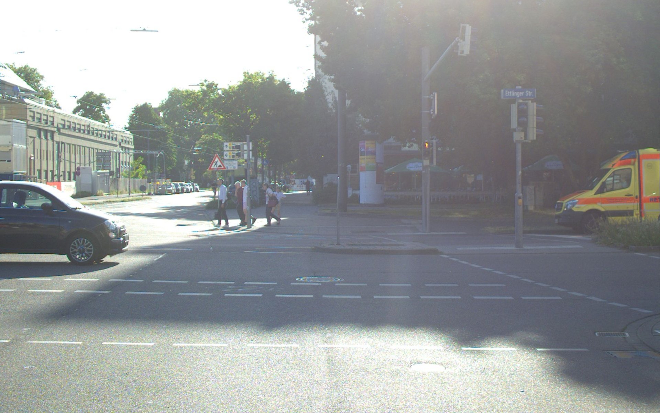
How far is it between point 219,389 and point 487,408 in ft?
6.77

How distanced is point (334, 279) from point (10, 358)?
921 centimetres

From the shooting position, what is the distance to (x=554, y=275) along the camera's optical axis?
1981 cm

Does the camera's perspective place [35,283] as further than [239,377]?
Yes

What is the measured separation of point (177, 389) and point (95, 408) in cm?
95

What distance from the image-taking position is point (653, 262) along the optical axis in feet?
72.9

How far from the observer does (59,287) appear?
56.0ft

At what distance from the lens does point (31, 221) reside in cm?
2110

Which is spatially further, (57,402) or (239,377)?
(239,377)

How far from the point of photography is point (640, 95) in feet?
145

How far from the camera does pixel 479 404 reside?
28.5ft

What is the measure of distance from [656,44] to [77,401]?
37.0 meters

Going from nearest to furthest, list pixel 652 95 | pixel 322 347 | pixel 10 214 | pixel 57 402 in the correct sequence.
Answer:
pixel 57 402 → pixel 322 347 → pixel 10 214 → pixel 652 95

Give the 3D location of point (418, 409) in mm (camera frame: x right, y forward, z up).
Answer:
(646, 8432, -1469)

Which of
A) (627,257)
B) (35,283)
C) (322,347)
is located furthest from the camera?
(627,257)

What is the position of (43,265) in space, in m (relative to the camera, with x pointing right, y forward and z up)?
(-5.07, 21.05, -1.12)

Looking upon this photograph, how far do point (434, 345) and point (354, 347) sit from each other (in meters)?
0.82

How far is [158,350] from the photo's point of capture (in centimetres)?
1109

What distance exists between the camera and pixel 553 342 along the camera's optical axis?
1211cm

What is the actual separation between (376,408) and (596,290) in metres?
9.84

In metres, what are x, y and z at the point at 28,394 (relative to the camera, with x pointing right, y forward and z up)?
(-2.21, 8.70, -1.41)

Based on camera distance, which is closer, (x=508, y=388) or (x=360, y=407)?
(x=360, y=407)

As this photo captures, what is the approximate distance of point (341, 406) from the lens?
8.41m
